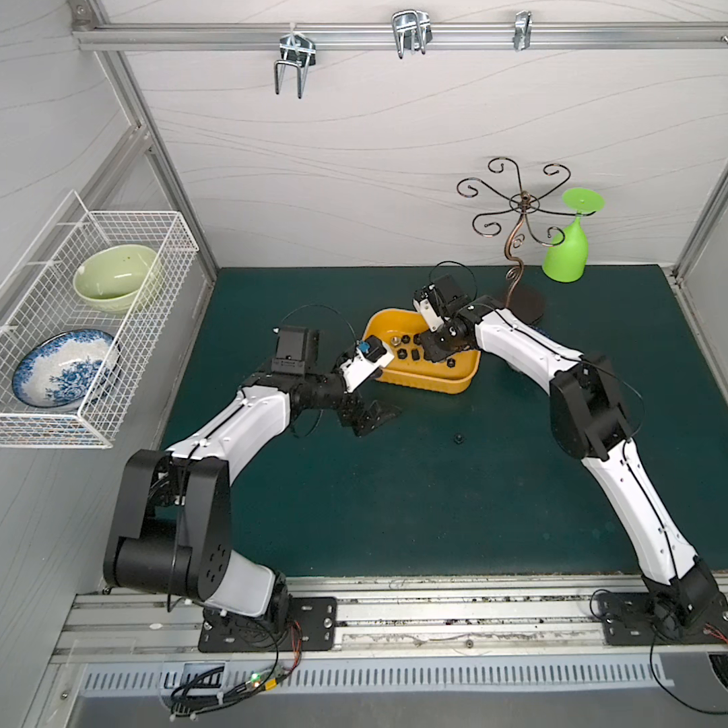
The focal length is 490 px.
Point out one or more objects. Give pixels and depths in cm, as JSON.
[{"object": "white wire basket", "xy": [56, 355], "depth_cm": 64.9}, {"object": "aluminium base rail", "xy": [383, 619], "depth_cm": 76.4}, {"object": "green plastic goblet", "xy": [567, 261], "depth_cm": 95.6}, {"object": "aluminium top rail", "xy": [85, 34], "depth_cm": 78.2}, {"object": "white vent grille", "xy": [559, 672], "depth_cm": 71.4}, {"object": "blue white patterned plate", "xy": [69, 368], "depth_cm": 65.5}]
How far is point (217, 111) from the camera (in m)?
0.937
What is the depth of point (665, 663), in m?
0.723
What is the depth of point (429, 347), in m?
0.967
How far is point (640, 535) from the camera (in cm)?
66.5
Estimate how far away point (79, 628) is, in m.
0.760
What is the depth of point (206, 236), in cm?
117.2
